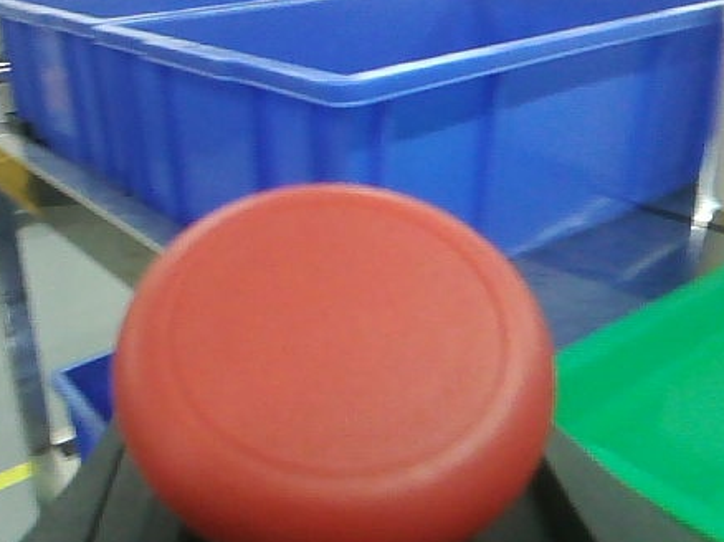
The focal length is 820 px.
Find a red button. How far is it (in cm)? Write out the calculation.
Position in the image: (336, 369)
Opposite edges: (114, 380), (552, 380)
Size in pixels = 552 - 114 = 438 px
Real size ≈ 4.1 cm
Distance from the camera = focal length × real size / size in pixels = 820 × 4.1 / 438 = 7.7 cm
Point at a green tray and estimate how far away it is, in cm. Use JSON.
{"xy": [706, 399], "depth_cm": 43.4}
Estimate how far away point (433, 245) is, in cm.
8.6
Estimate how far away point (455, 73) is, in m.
0.514
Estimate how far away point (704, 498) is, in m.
0.368
